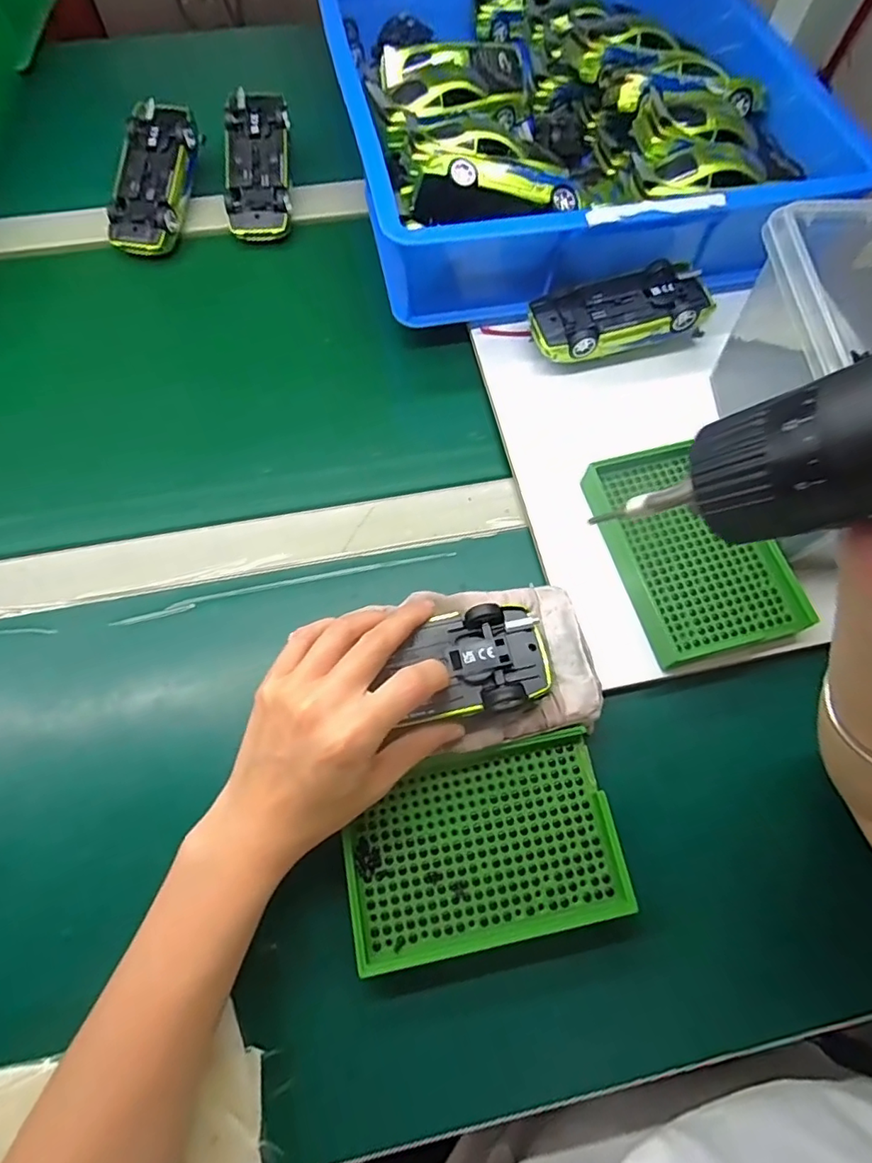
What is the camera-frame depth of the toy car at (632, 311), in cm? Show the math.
Opposite edges: (530, 334), (707, 290)
True size across the line of sight ≈ 13.8 cm
Apparent size = √((707 - 530)² + (334 - 290)²) = 182 px
Focal length ≈ 550 px
Depth = focal length · true size / apparent size = 550 · 13.8 / 182 = 41.7 cm
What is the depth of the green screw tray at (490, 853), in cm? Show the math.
Opposite edges: (346, 883), (613, 817)
True size across the line of sight ≈ 14.4 cm
Apparent size = √((613 - 346)² + (883 - 817)²) = 275 px
Depth = focal length · true size / apparent size = 550 · 14.4 / 275 = 28.8 cm
